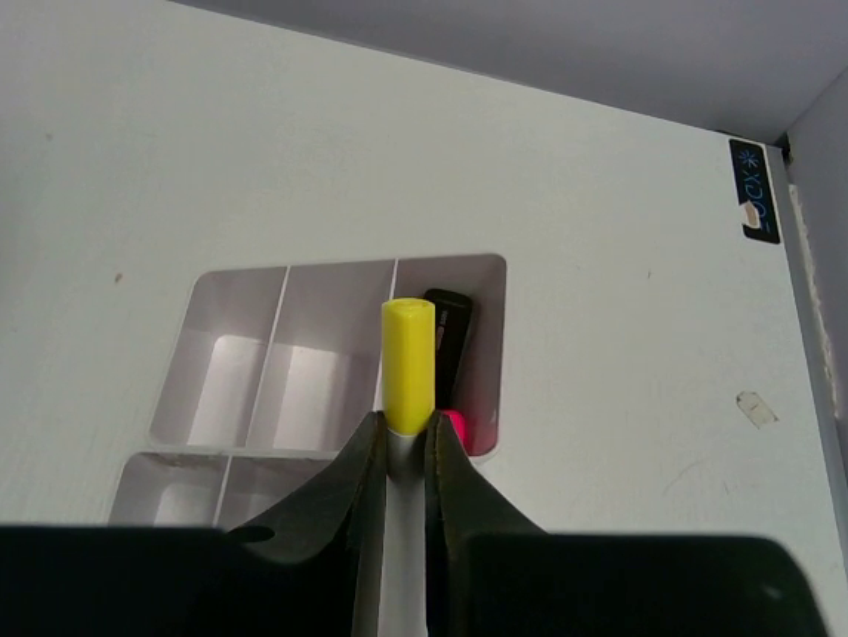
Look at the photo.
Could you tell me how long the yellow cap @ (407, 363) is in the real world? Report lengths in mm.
32
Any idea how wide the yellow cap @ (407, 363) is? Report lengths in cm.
1.2
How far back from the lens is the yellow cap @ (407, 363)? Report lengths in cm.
13.1
